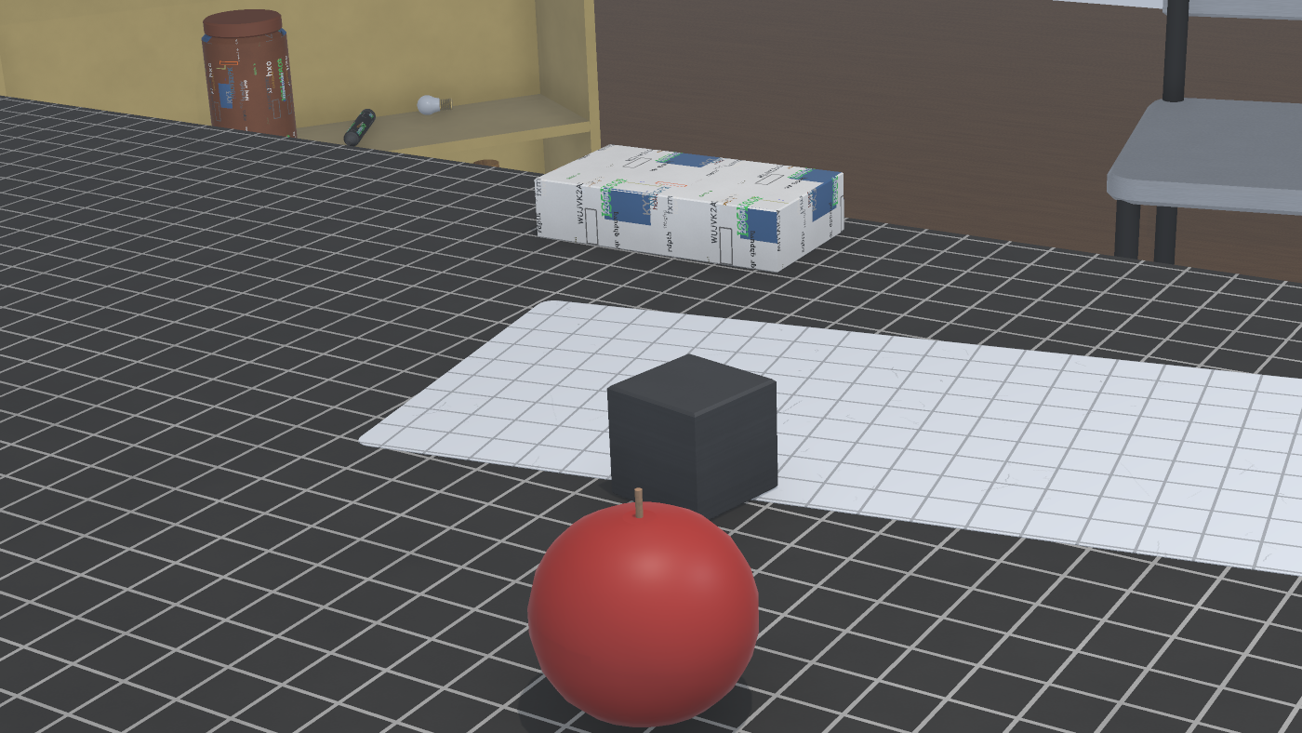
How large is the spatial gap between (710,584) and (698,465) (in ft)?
0.557

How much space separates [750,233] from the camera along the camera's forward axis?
1.159 metres

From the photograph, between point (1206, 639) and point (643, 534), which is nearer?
point (643, 534)

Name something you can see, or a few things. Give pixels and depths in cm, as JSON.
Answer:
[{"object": "box", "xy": [691, 206], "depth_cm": 117.4}]

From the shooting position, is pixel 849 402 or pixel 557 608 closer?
pixel 557 608

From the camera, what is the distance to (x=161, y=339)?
1096 millimetres

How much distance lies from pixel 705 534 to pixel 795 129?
383.9 cm

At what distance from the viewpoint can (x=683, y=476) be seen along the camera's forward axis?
853 mm

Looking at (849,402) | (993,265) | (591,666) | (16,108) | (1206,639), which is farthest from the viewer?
(16,108)

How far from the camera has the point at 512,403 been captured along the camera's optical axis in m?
0.991

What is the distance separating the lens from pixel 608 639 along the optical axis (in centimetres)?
67.2

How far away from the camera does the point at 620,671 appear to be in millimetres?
673

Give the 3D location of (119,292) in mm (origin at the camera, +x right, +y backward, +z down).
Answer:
(-304, -1171, -42)

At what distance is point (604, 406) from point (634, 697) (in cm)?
31.9

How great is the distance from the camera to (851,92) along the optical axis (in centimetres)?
477.2

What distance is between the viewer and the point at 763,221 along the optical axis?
1.153 m

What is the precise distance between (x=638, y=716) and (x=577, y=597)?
0.151 ft

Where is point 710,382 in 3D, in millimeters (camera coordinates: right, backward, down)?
(25, -869, 7)
